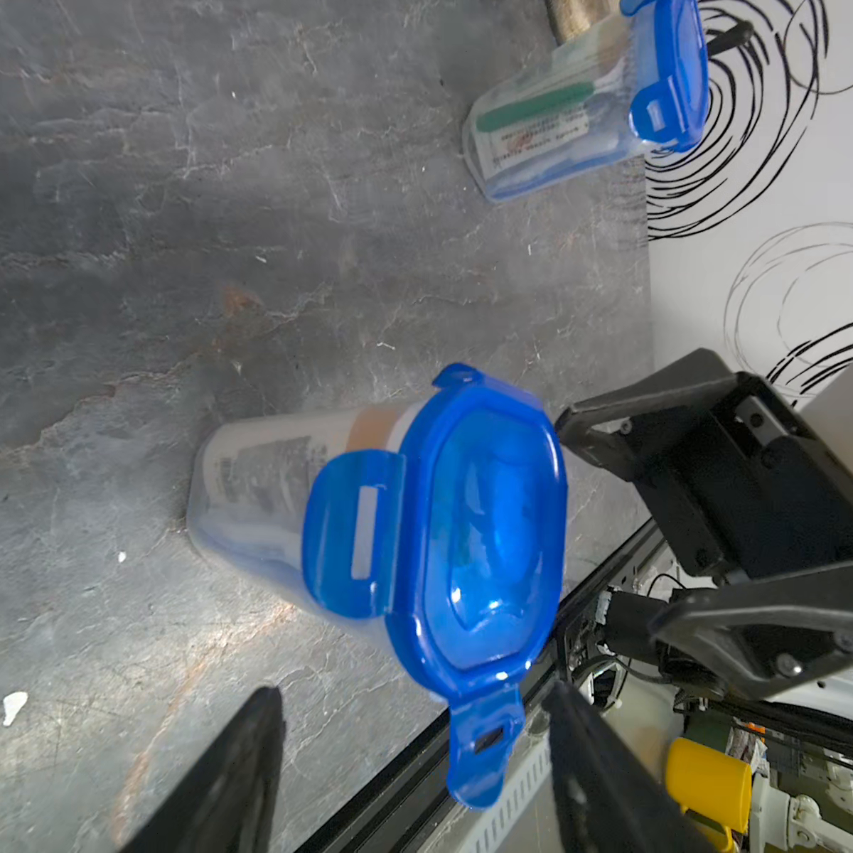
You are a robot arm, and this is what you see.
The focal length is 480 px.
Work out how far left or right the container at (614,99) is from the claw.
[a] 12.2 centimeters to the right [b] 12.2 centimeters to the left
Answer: [a]
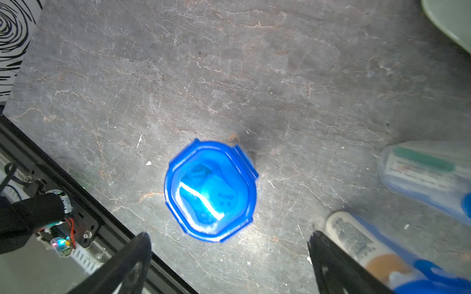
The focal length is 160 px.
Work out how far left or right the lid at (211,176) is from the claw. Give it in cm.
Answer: 1.8 centimeters to the left
